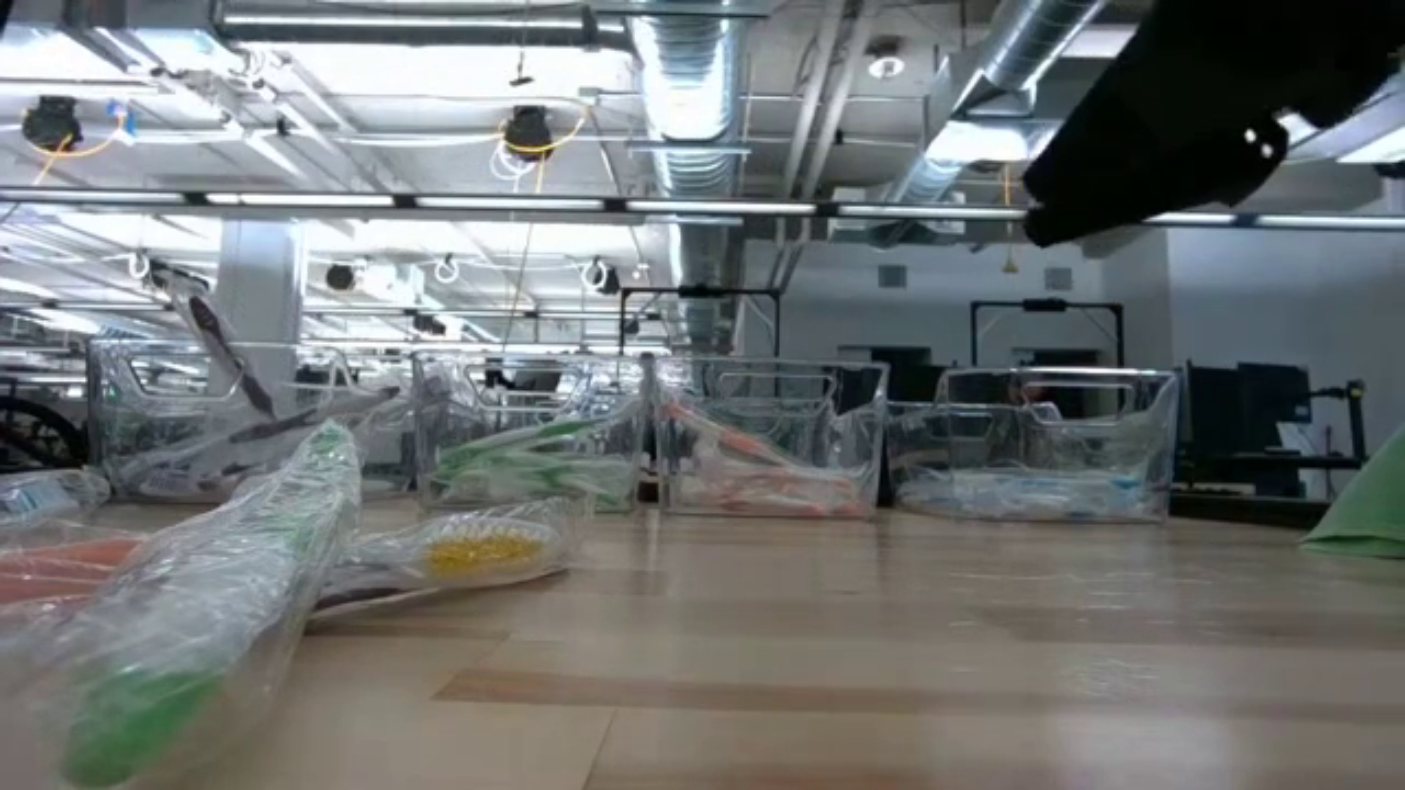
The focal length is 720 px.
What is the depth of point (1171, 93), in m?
0.21
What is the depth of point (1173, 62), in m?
0.21
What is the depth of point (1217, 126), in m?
0.20
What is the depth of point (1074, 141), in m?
0.22
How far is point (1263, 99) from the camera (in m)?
0.19
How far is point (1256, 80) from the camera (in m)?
0.19
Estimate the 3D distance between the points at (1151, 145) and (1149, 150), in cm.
0.1
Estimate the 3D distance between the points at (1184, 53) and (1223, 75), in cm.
1.4
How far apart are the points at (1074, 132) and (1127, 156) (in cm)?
1.7
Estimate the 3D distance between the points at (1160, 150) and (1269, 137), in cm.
10.5
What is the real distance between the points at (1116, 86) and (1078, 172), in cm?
2.5
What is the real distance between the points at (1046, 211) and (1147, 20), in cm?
7.8
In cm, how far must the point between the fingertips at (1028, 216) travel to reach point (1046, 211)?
2.5
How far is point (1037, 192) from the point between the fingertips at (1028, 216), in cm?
2.8
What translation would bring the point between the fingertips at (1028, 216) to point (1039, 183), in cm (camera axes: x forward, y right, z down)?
-2.7, -0.9, -0.4
